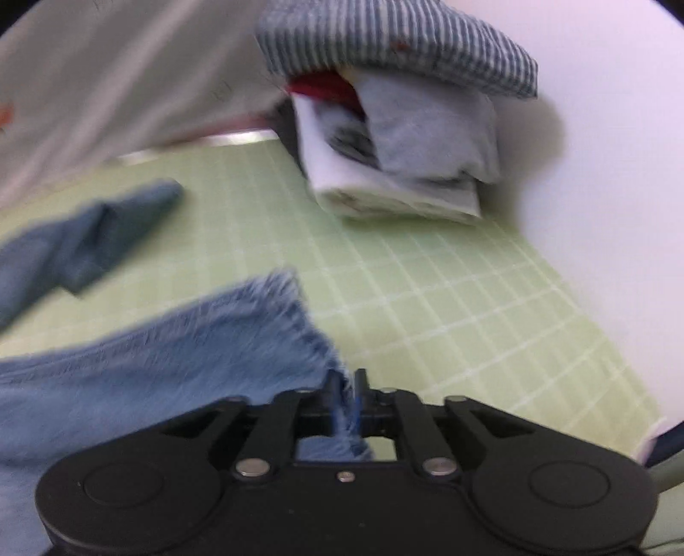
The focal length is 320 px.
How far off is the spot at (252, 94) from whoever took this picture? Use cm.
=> 44.7 centimeters
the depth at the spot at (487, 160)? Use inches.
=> 12.7 inches
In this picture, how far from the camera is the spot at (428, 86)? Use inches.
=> 9.8 inches
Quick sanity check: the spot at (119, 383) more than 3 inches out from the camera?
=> Yes
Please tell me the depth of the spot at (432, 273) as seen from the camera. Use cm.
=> 33.9 centimeters
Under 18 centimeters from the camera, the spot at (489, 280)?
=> No
